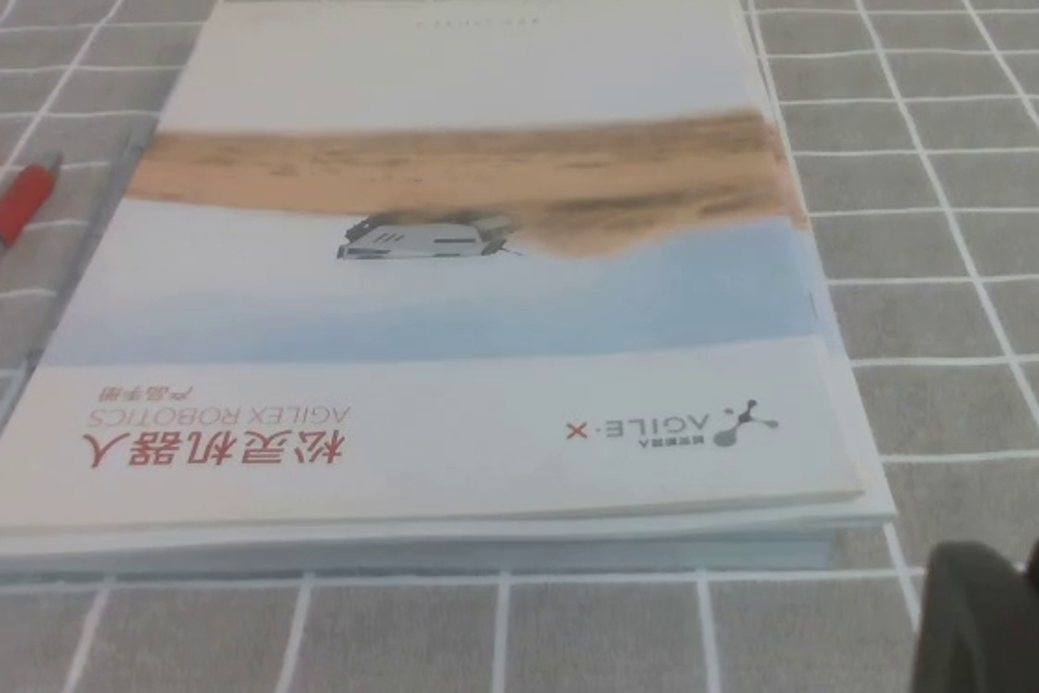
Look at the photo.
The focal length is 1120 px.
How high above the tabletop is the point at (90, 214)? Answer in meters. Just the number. 0.000
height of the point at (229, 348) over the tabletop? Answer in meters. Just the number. 0.017
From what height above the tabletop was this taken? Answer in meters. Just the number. 0.212
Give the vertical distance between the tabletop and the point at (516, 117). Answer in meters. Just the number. 0.018
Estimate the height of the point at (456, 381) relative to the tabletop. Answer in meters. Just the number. 0.017
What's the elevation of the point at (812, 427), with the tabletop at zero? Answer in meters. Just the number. 0.019
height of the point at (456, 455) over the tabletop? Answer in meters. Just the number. 0.017
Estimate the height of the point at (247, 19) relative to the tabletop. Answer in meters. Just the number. 0.020
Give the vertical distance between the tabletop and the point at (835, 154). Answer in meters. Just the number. 0.000
